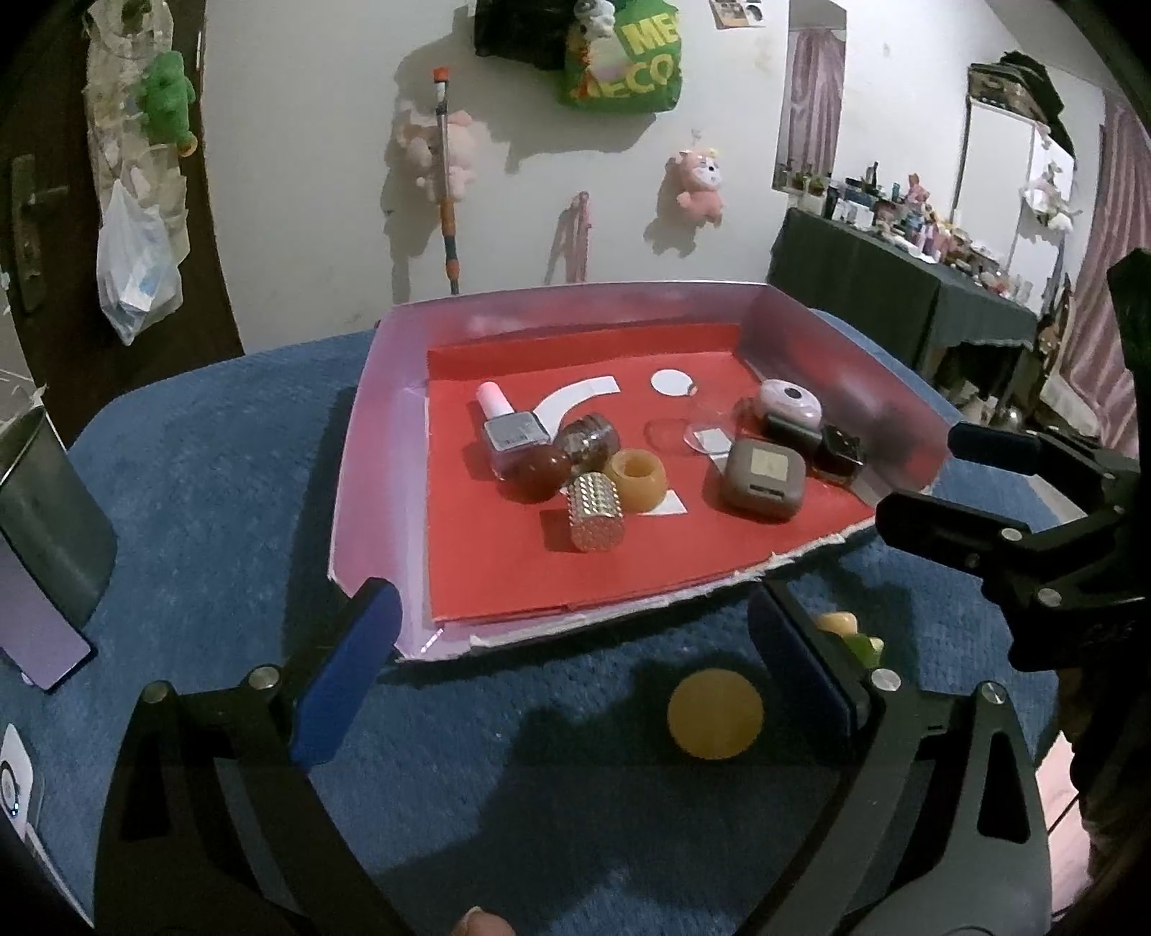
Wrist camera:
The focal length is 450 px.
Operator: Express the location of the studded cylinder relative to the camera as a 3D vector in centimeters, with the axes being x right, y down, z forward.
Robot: (1.1, 2.4, 19.6)
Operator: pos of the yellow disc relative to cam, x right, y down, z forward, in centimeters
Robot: (5.2, 9.2, 13.7)
